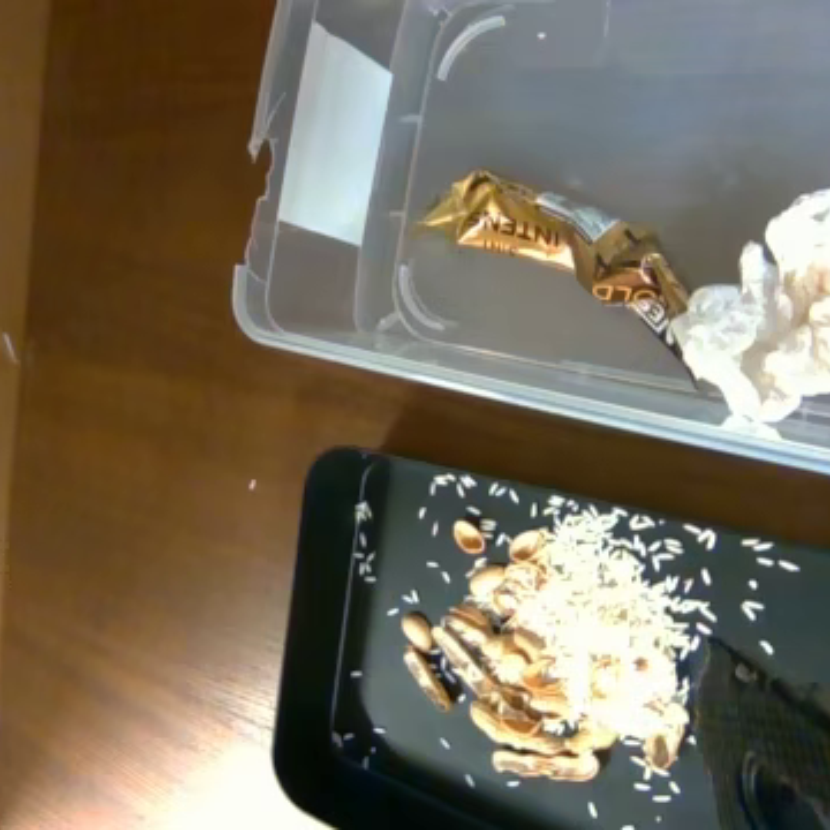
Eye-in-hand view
Query: Is the gripper going to be short of the gold-brown wrapper even after moving 50 cm in the direction it points? Write 1 for yes and 0 for no.
Result: 0
Query: Is the gripper going to be short of the food scraps even after moving 10 cm in the direction it points? Write 1 for yes and 0 for no.
Result: 1
Query: Is the gripper going to be short of the white tissue even after moving 7 cm in the direction it points? Write 1 for yes and 0 for no.
Result: 1
